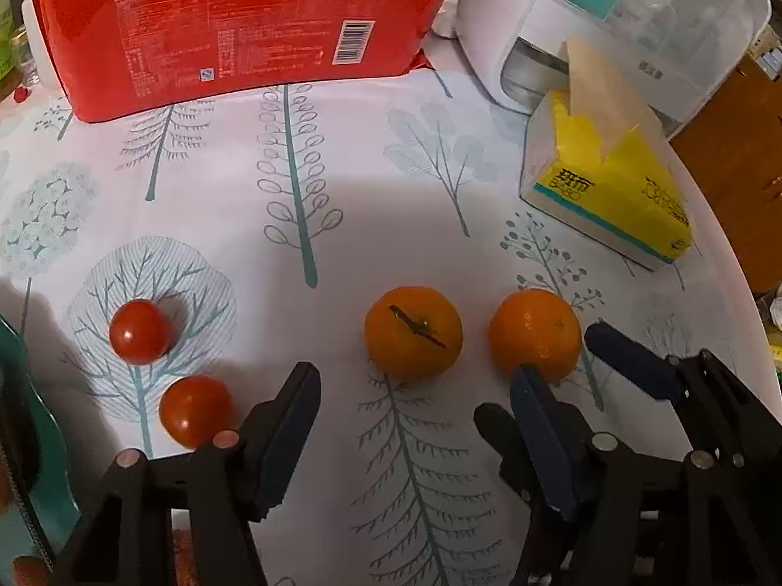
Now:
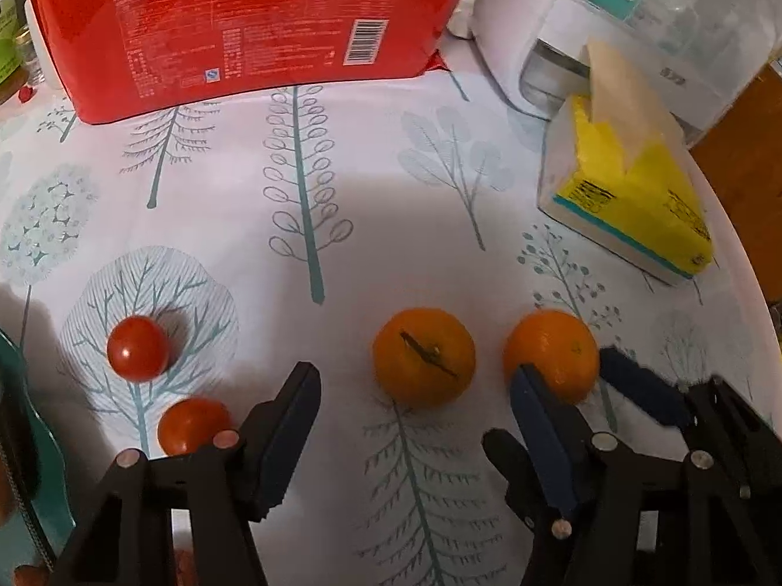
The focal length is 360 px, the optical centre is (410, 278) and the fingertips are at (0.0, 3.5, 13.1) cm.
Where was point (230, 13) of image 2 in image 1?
[225, 15]
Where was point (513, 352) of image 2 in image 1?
[498, 331]
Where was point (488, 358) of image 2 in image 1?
[475, 335]
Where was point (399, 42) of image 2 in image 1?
[385, 42]
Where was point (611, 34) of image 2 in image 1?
[590, 32]
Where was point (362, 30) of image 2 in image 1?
[350, 31]
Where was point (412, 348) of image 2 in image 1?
[402, 320]
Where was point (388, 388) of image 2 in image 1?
[380, 363]
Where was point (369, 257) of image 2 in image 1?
[359, 244]
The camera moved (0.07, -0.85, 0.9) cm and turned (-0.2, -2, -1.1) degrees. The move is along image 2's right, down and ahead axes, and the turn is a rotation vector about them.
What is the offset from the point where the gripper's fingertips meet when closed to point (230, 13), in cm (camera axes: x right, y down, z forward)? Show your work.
Same point in image 1: (225, 15)
Lens distortion: too large to triangulate
Depth by eye ≈ 13.7 cm
Right of the camera ≈ -9.8 cm
Down from the camera ≈ -14.4 cm
Offset = (right, down, depth) - fingertips = (-9.8, -14.4, 13.7) - (0.0, 3.5, 13.1) = (-9.8, -17.9, 0.6) cm
Would the fingertips close on that exact spot? no
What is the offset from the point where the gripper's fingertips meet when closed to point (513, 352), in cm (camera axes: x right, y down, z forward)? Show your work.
Same point in image 1: (498, 331)
Lens distortion: too large to triangulate
Depth by eye ≈ 14.8 cm
Right of the camera ≈ 4.4 cm
Down from the camera ≈ 3.2 cm
Offset = (right, down, depth) - fingertips = (4.4, 3.2, 14.8) - (0.0, 3.5, 13.1) = (4.4, -0.3, 1.7) cm
Would the fingertips close on that exact spot? no
